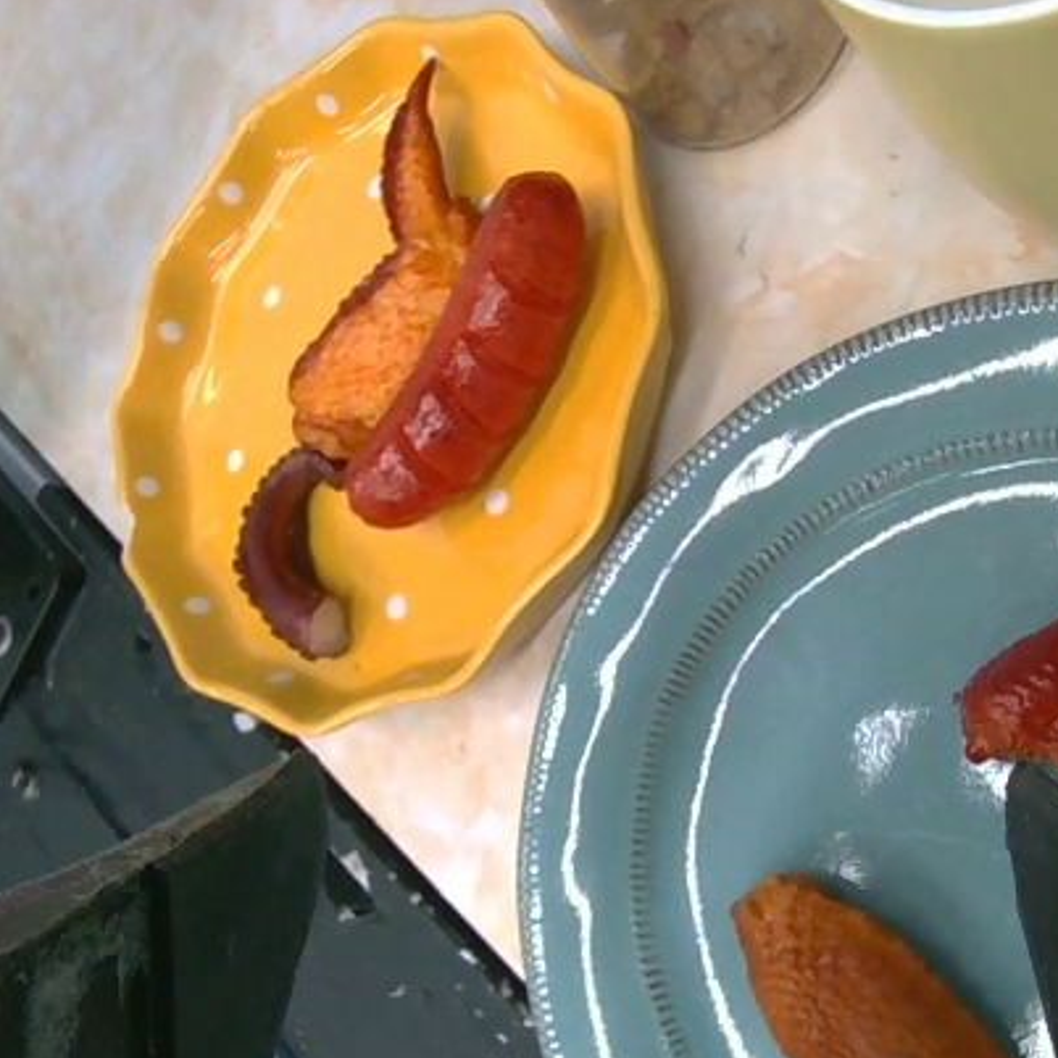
To fit around the sausage at pixel 472,396, the fingers should spread 0.030 metres.
Relative to the camera, the sausage at pixel 472,396 sits at a depth of 0.268 metres.
The image puts the yellow plate at a depth of 0.292 metres.
